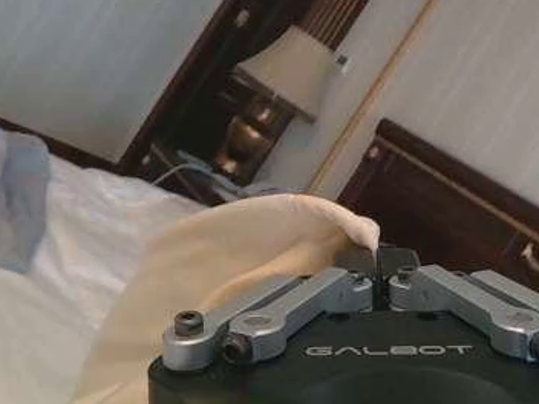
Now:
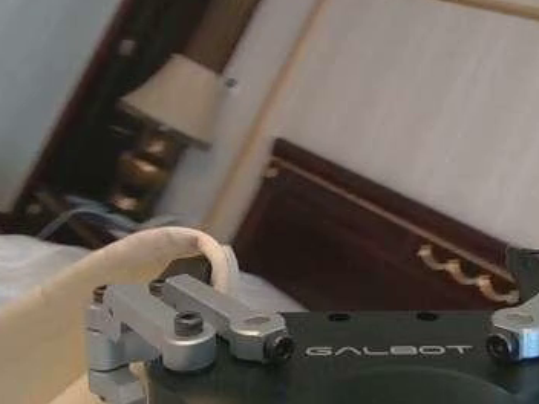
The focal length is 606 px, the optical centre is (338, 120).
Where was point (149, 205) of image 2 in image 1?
[251, 171]
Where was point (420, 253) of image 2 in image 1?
[524, 252]
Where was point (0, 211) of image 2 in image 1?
[111, 161]
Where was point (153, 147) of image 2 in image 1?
[261, 115]
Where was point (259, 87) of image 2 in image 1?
[370, 67]
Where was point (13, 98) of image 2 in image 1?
[133, 56]
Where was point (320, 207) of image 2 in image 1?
[421, 192]
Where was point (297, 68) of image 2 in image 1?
[411, 51]
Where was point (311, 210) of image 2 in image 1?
[411, 194]
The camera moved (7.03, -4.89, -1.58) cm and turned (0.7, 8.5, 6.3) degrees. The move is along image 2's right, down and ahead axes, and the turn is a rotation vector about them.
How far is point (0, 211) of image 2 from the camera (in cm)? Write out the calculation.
In image 1: (111, 161)
Lens distortion: small
With the camera's turn undone = (111, 161) rotated by (-0.7, -8.5, -6.3) degrees = (8, 203)
Parallax in x = 8 - 0 = 8 px, too small to triangulate
Depth ≈ 349.5 cm
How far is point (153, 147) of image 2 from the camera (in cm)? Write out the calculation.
In image 1: (261, 115)
Lens distortion: small
With the camera's turn undone = (261, 115) rotated by (-0.7, -8.5, -6.3) degrees = (168, 136)
Parallax in x = 168 - 153 = 15 px
Pixels from centre = 168 - 338 = -170 px
Depth = (focal length · move right - pixels from centre · move ahead) / parallax = (606 · 7.03 - (-170) · (-1.58)) / 15 = (4260.18 - 268.6) / 15 = 3991.58 / 15 = 266.1 cm
